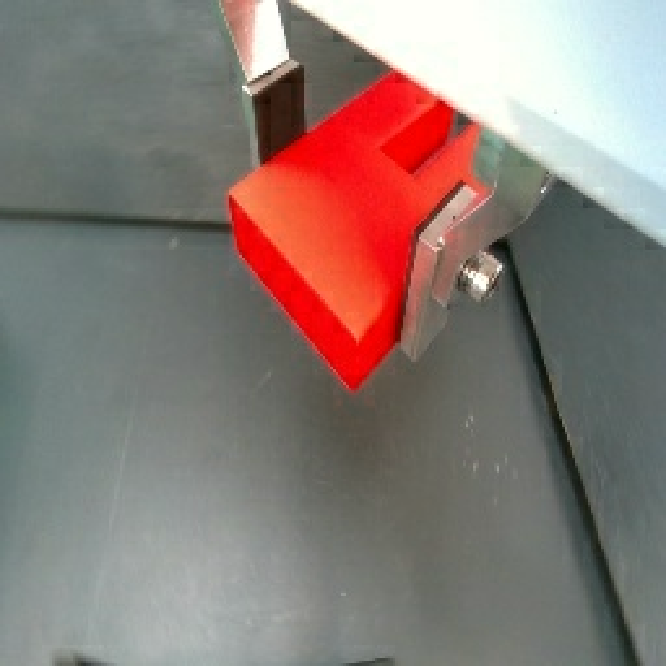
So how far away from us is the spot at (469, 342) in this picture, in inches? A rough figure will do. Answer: 11
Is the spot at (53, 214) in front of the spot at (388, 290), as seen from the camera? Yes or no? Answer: no
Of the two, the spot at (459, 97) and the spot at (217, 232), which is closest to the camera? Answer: spot at (459, 97)
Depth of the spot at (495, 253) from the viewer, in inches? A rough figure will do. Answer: 12
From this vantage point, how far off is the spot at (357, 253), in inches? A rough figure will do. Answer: 5
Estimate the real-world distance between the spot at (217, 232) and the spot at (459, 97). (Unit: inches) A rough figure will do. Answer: 10
